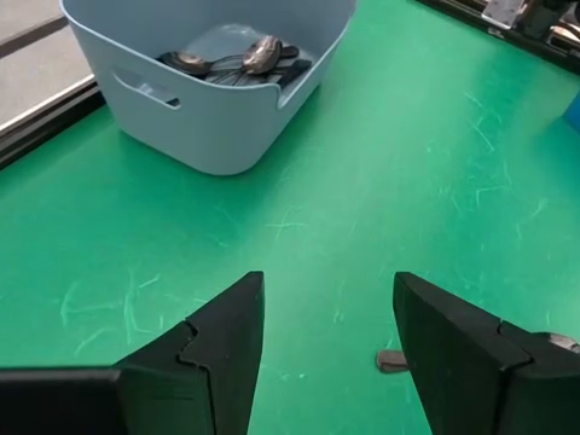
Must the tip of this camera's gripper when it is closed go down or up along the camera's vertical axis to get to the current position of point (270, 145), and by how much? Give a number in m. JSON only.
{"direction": "up", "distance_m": 0.089}

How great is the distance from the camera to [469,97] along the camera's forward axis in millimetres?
519

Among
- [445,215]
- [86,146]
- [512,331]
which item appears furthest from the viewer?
[445,215]

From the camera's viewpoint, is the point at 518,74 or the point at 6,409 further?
the point at 518,74

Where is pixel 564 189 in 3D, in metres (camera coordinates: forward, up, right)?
(0.446, 0.033, 0.318)

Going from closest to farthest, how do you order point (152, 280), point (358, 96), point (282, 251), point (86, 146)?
1. point (152, 280)
2. point (282, 251)
3. point (86, 146)
4. point (358, 96)

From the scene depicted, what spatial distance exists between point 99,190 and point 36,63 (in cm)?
162.2

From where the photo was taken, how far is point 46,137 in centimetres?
35.4

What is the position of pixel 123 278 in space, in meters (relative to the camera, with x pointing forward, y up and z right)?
(0.296, -0.046, -0.125)

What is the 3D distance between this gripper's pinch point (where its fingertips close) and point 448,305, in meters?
0.035

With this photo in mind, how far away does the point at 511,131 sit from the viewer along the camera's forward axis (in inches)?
19.38

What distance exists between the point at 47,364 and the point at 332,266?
0.217m

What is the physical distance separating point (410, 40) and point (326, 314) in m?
0.459

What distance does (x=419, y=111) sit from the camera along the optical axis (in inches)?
18.98

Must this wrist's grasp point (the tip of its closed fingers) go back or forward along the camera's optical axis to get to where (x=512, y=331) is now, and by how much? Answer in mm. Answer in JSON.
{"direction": "back", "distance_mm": 40}

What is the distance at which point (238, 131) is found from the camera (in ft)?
1.013

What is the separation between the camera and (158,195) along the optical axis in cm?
34.4

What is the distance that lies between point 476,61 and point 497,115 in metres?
0.122

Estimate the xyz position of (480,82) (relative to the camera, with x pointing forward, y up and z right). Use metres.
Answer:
(0.545, 0.189, 0.267)

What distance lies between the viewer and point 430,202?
1.302 feet

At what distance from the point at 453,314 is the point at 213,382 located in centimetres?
4.8

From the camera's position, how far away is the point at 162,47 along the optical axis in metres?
0.420

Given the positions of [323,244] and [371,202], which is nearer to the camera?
[323,244]

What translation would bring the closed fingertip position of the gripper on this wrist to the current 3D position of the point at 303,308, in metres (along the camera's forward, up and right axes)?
(0.197, -0.051, 0.000)

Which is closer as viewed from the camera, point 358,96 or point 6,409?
point 6,409

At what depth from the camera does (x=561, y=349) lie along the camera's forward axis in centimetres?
6.3

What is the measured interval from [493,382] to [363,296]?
0.264 meters
